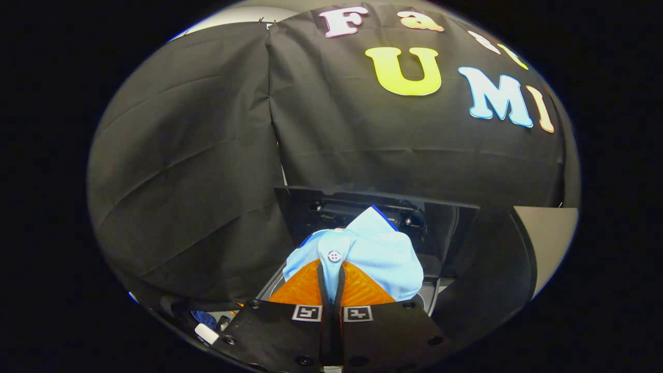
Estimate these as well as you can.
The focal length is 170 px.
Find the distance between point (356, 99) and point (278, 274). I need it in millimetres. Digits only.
761
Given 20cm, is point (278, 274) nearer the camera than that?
no
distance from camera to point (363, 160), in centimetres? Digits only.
72.7
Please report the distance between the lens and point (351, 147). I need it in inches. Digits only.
28.0
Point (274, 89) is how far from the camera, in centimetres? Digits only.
59.5
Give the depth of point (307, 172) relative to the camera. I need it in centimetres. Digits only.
78.8
